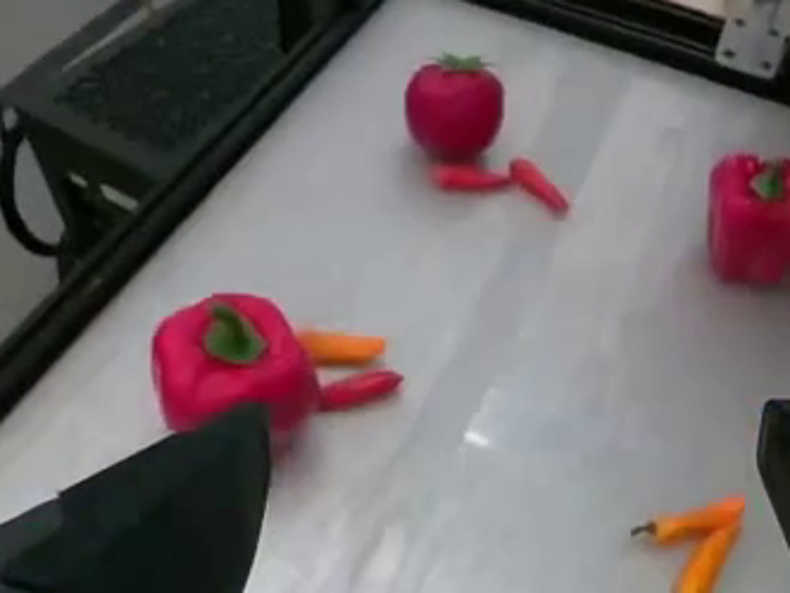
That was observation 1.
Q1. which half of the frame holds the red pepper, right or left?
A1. right

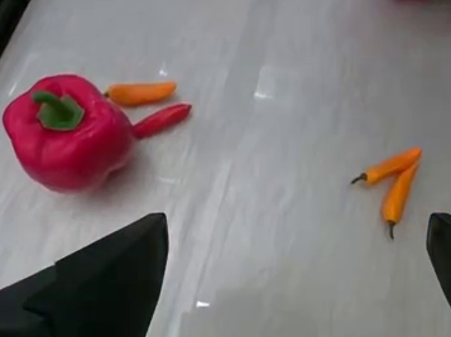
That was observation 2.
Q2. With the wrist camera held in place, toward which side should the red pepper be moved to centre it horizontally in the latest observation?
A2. right

